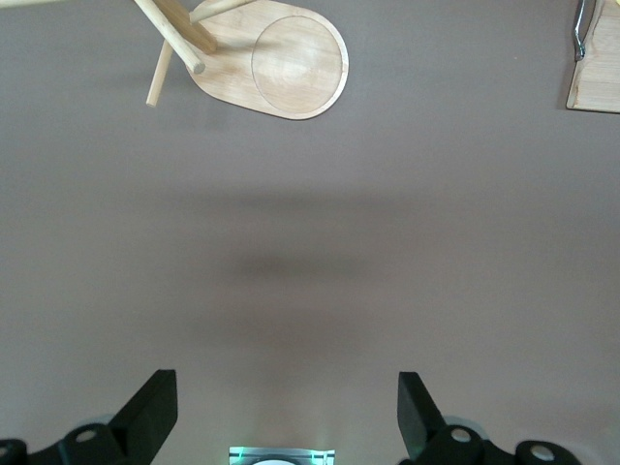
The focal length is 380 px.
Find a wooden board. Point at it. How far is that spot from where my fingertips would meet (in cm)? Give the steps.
Where the fingertips would meet: pixel (289, 378), depth ≈ 16.4 cm
Wooden board: pixel (278, 63), depth ≈ 49.1 cm
Forward = object depth − fingertip depth = 49.1 − 16.4 = 32.7 cm
Right of the fingertips ≈ -3.5 cm
Down from the fingertips ≈ -28.9 cm
Straight-line distance = √(forward² + right² + down²) = √(32.7² + (-3.5)² + (-28.9)²) = 43.8 cm
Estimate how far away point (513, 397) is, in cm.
66.6
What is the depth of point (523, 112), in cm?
52.2
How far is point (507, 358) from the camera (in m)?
0.641
